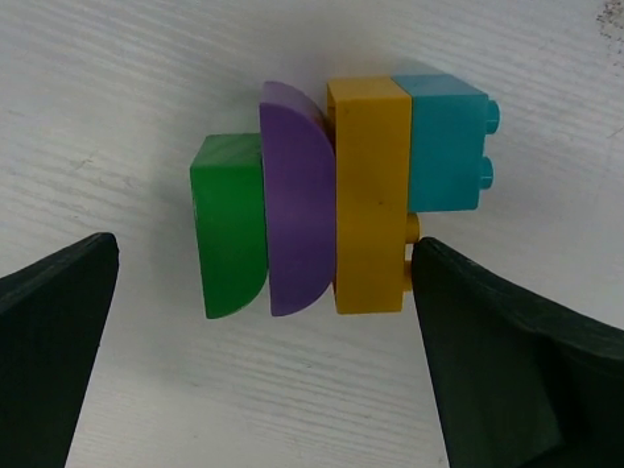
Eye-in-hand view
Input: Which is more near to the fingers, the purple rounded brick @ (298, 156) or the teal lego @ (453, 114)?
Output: the purple rounded brick
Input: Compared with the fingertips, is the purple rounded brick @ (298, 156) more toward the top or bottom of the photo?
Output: top
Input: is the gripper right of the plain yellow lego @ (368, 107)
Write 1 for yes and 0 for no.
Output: 0
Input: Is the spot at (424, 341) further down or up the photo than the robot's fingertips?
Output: down
